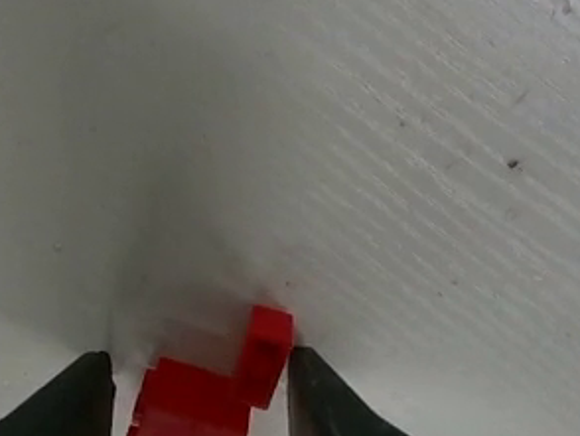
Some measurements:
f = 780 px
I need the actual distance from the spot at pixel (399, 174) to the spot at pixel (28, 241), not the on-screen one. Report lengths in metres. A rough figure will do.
About 0.07m.
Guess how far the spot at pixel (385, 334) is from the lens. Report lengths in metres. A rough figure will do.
Close to 0.15m.
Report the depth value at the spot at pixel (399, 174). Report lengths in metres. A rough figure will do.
It's roughly 0.13m from the lens.
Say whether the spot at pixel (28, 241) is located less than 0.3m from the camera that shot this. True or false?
true
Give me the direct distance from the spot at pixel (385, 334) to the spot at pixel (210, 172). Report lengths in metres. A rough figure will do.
It's about 0.04m.
